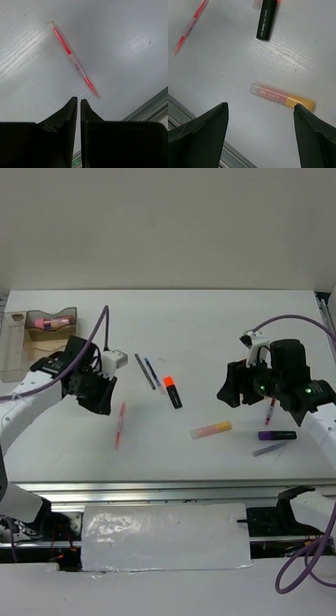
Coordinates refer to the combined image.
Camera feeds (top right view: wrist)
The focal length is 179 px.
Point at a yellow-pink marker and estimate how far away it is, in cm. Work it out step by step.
Location: (281, 96)
Opposite edges: (250, 87), (314, 108)
Span in the image = sqrt((314 - 250)^2 + (108 - 87)^2) = 67 px
Real span ≈ 12.0 cm
Depth = focal length * real span / span in the image = 179 * 12.0 / 67 = 32.1 cm
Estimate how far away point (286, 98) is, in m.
0.310
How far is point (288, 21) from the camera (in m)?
0.324
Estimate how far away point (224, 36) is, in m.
0.366
